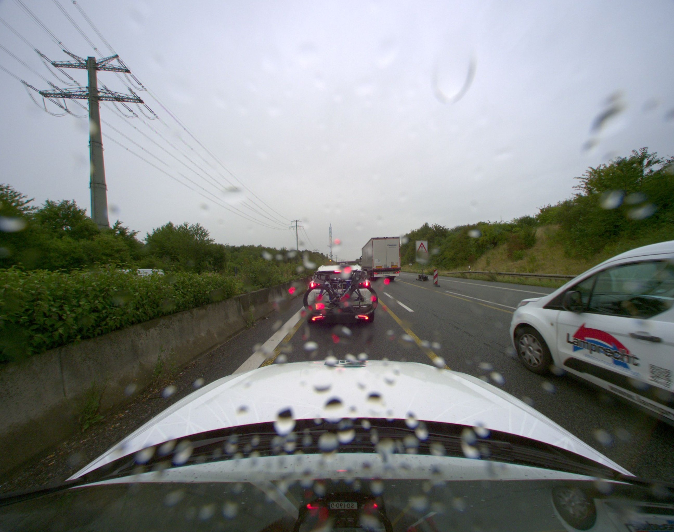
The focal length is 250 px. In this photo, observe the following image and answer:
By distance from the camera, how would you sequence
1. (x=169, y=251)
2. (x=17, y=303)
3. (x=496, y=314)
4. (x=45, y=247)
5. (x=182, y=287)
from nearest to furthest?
(x=17, y=303), (x=182, y=287), (x=496, y=314), (x=45, y=247), (x=169, y=251)

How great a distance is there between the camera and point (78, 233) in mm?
30321

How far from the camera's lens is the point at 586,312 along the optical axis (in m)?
2.59

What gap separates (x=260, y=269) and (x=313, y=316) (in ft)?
13.8

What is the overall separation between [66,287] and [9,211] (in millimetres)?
26489

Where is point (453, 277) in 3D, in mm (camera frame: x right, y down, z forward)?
(12276, 1425, 27688)

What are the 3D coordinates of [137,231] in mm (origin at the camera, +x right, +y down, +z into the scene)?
(-30336, -4850, 37491)

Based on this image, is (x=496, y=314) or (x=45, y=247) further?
(x=45, y=247)

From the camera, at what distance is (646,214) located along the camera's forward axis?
17.6 metres

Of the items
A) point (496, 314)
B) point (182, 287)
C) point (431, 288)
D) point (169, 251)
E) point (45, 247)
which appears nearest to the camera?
point (182, 287)

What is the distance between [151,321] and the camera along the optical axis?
11.6 ft

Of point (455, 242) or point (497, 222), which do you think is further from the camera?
point (455, 242)

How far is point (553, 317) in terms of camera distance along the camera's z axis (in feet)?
10.4

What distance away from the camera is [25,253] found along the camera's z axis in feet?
62.8

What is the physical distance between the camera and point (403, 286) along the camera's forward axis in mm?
17989

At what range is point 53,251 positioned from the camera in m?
20.7

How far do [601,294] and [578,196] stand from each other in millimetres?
28984

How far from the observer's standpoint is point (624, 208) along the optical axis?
17.7 meters

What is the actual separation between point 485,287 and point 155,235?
48471mm

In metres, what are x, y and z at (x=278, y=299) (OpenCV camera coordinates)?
(-2.45, 1.32, 9.71)

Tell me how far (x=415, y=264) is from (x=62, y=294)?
208 ft

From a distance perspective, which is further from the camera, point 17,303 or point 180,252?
point 180,252

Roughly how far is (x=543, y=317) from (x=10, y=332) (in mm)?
5458
